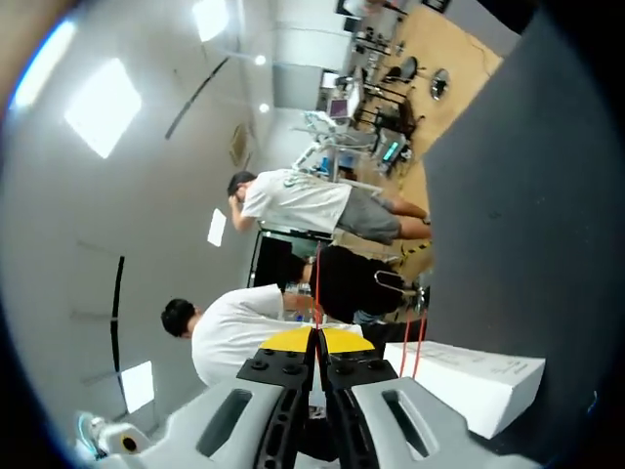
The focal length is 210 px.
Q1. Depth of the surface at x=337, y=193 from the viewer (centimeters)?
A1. I'd estimate 123.7 centimeters.

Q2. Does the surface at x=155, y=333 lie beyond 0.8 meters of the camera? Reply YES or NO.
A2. YES

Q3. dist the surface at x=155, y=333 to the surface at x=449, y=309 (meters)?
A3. That's roughly 2.867 meters.

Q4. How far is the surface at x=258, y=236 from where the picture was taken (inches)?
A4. 222.0 inches.

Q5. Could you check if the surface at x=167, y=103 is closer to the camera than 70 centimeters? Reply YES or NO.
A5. NO

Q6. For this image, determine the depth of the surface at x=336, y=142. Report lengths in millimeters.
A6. It's about 2450 millimeters away.

